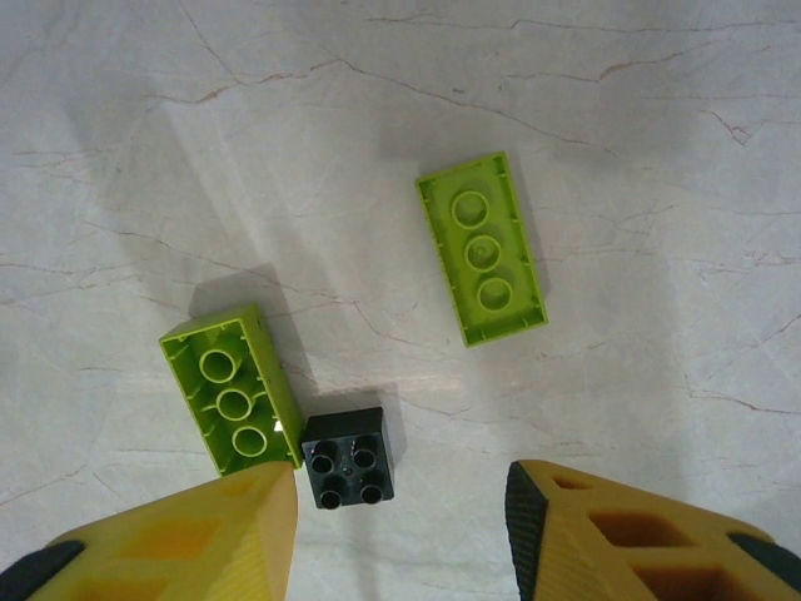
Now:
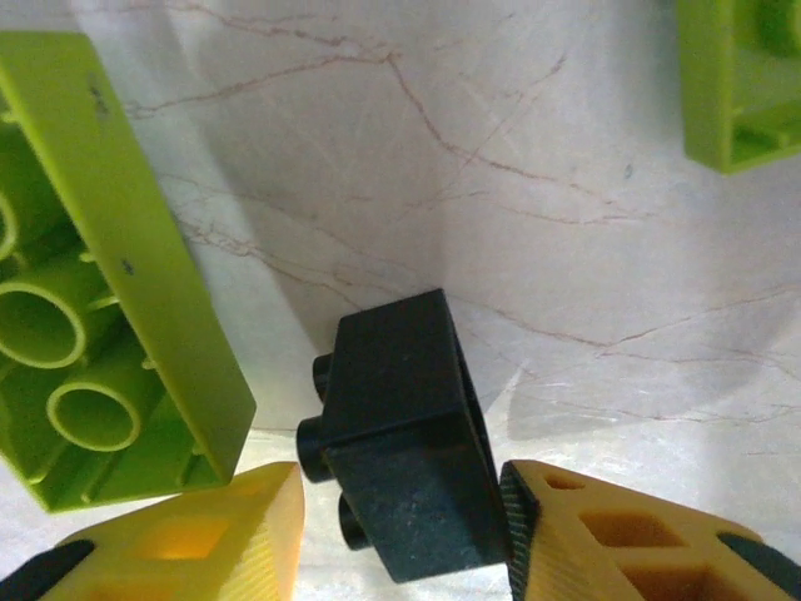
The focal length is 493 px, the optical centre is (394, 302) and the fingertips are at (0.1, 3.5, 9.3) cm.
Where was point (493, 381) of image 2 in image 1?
[403, 432]
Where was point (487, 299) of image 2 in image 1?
[398, 393]
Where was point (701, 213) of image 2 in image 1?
[480, 357]
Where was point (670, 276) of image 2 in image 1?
[473, 383]
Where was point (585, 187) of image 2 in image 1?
[432, 347]
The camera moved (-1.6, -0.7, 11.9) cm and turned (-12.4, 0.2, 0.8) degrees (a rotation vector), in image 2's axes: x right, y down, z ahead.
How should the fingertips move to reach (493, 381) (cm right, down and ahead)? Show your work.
In image 1: (403, 432)
Lens distortion: small
Corrected for the turn = (403, 432) rotated by (12.4, -0.2, -0.8) degrees = (402, 322)
Parallax in x = 402 − 493 = -91 px
Pixels from centre = 402 − 394 = 8 px
Depth = (focal length × move right − pixels from centre × move ahead) / parallax = (493 × (-1.6) − 8 × 11.9) / (-91) = (-788.8 − 95.2) / (-91) = -884 / (-91) = 9.7 cm
Right of the camera = (x − centre x) × depth / focal length = (493 − 394) × 9.7 / 493 = 1.9 cm
Down from the camera = (y − centre y) × depth / focal length = (381 − 302) × 9.7 / 493 = 1.6 cm
Offset = (right, down, depth) − fingertips = (1.9, 1.6, 9.7) − (0.1, 3.5, 9.3) = (1.8, -1.9, 0.4) cm
If I closed now, would that point be between the fingertips? maybe
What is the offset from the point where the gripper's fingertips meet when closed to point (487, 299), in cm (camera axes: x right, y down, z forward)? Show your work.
In image 1: (398, 393)
Lens distortion: small
Corrected for the turn = (398, 393) rotated by (12.4, -0.2, -0.8) degrees = (397, 285)
Parallax in x = 397 − 487 = -90 px
Pixels from centre = 397 − 394 = 3 px
Depth = (focal length × move right − pixels from centre × move ahead) / parallax = (493 × (-1.6) − 3 × 11.9) / (-90) = (-788.8 − 35.7) / (-90) = -824.5 / (-90) = 9.2 cm
Right of the camera = (x − centre x) × depth / focal length = (487 − 394) × 9.2 / 493 = 1.7 cm
Down from the camera = (y − centre y) × depth / focal length = (299 − 302) × 9.2 / 493 = -0.1 cm
Offset = (right, down, depth) − fingertips = (1.7, -0.1, 9.2) − (0.1, 3.5, 9.3) = (1.6, -3.6, -0.1) cm
If I closed now, would that point be between the fingertips? no
